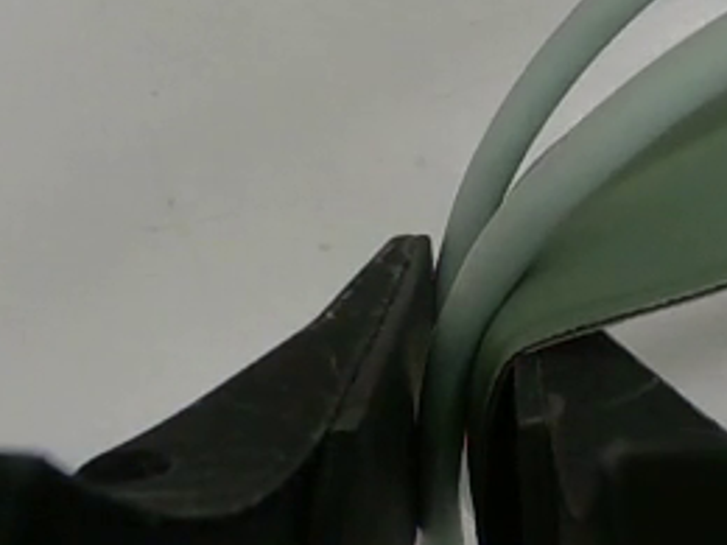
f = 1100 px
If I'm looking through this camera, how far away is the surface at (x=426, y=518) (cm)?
12.6cm
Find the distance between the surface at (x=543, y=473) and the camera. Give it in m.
0.079m
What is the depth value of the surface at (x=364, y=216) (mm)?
384mm
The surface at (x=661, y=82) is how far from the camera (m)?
0.108m
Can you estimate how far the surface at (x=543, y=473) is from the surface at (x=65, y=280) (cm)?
35.8cm
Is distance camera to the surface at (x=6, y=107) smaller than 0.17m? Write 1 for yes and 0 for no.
0
